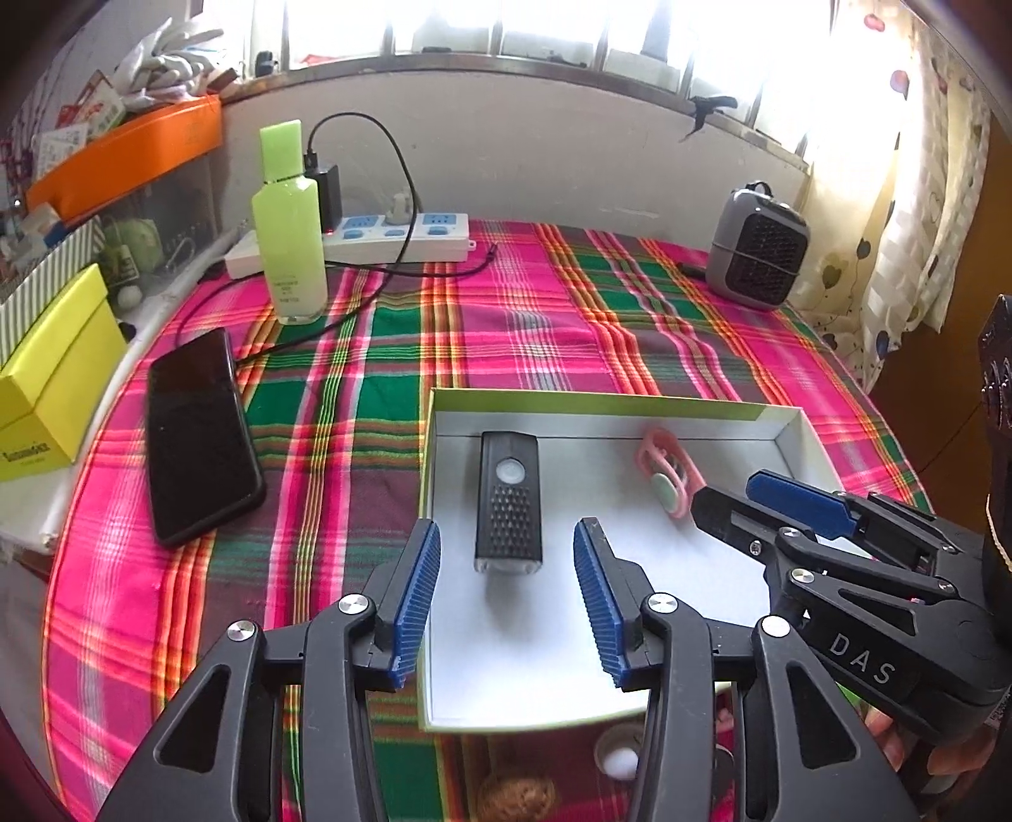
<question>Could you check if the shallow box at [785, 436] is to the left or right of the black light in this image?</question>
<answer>right</answer>
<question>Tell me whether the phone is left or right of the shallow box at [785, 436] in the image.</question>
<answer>left</answer>
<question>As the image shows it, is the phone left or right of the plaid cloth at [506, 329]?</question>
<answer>left</answer>
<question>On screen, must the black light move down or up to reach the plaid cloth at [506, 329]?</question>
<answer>up</answer>
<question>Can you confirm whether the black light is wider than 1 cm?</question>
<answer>yes</answer>
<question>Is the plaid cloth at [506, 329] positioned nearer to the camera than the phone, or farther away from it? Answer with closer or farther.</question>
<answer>farther</answer>
